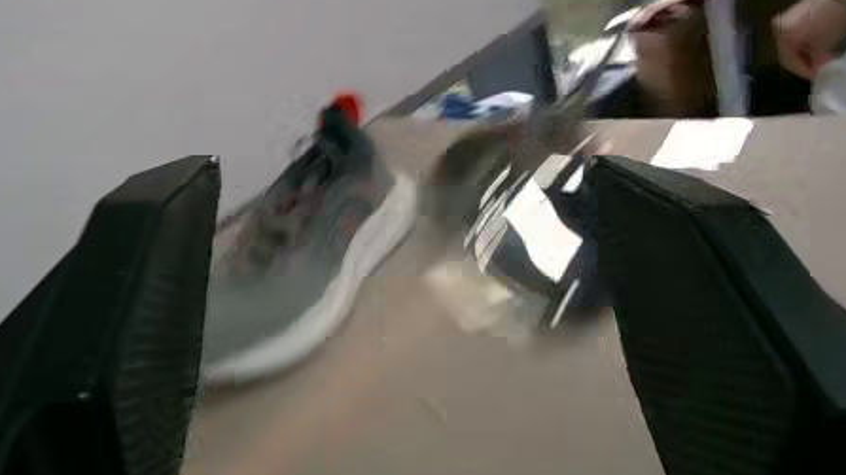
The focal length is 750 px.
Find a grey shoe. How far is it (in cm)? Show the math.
Pixel: (332, 218)
Edge pixels: (244, 224), (352, 303)
Size in pixels = sqrt((352 - 244)^2 + (303 - 224)^2) = 134 px
Physical size ≈ 10.2 cm
Depth = focal length * physical size / size in pixels = 750 * 10.2 / 134 = 57.1 cm
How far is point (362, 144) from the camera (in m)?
0.605
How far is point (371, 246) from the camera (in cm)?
57.1
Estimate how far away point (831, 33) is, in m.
0.954
